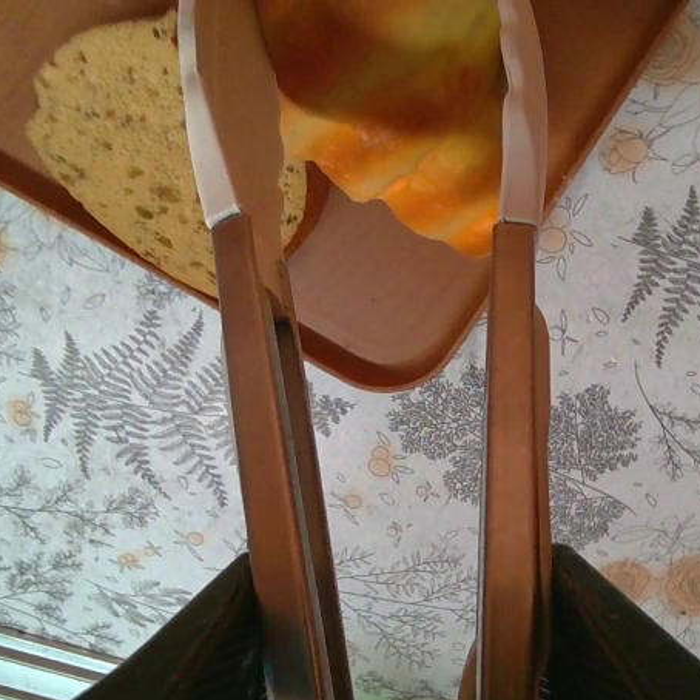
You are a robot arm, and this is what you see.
The distance separating the croissant from the fingertips is 9.9cm.
